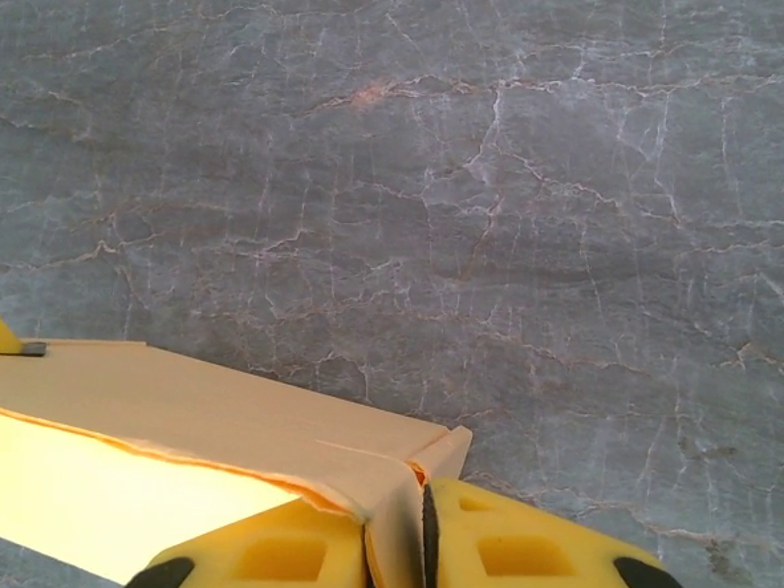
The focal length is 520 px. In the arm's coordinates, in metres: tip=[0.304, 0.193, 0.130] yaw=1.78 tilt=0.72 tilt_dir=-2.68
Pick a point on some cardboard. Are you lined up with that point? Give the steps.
Cardboard: pixel (118, 450)
Spot straight below the gripper: (404, 501)
Error right in the picture ≈ -0.056 m
Error up in the picture ≈ 0.008 m
Picture right, in the arm's axes = (cos(yaw), sin(yaw)) = (cos(1.78), sin(1.78)) = (-0.208, 0.978)
Picture up, in the arm's axes = (-sin(yaw), cos(yaw)) = (-0.978, -0.208)
Move = error right × picture right + error up × picture up = -0.056 × (-0.208, 0.978) + 0.008 × (-0.978, -0.208) = (0.004, -0.056) m
New position = tip + move = (0.304, 0.193) + (0.004, -0.056) = (0.308, 0.137) m
Distance to move = √(0.004² + (-0.056)²) = 0.056 m
Lined up (within 0.02 m)? 0.056 ≥ 0.02, so no
